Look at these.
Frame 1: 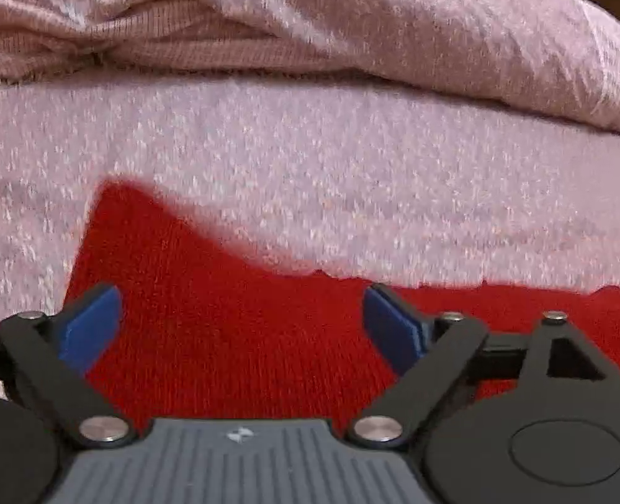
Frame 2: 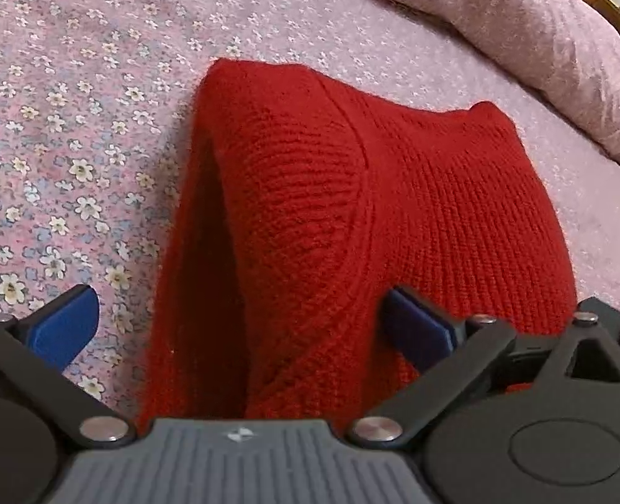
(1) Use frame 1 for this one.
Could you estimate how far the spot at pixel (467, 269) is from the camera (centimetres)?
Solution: Seen from the camera, the spot at pixel (467, 269) lies at a depth of 37.8 centimetres.
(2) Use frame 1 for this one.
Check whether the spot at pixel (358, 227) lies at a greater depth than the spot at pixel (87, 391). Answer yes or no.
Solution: yes
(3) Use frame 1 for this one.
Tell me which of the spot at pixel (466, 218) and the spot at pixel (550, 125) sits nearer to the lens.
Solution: From the camera's viewpoint, the closer of the spot at pixel (466, 218) and the spot at pixel (550, 125) is the spot at pixel (466, 218).
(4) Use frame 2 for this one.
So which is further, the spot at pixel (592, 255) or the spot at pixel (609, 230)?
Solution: Seen from the camera, of the spot at pixel (592, 255) and the spot at pixel (609, 230) the further one is the spot at pixel (609, 230).
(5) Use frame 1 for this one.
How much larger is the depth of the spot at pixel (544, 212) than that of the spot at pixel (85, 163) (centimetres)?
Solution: The spot at pixel (544, 212) is more remote from the camera than the spot at pixel (85, 163) by 10.8 centimetres.
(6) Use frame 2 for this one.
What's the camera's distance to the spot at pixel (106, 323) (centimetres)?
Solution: Relative to the camera, the spot at pixel (106, 323) sits at a depth of 16.6 centimetres.
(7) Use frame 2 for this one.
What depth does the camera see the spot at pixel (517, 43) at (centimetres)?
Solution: Measured from the camera, the spot at pixel (517, 43) is 59.3 centimetres away.
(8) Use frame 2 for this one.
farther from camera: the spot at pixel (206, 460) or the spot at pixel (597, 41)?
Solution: Given the spot at pixel (206, 460) and the spot at pixel (597, 41), the farther one from the lens is the spot at pixel (597, 41).
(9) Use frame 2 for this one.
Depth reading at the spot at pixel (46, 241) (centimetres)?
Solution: The spot at pixel (46, 241) lies at roughly 16.6 centimetres from the camera.
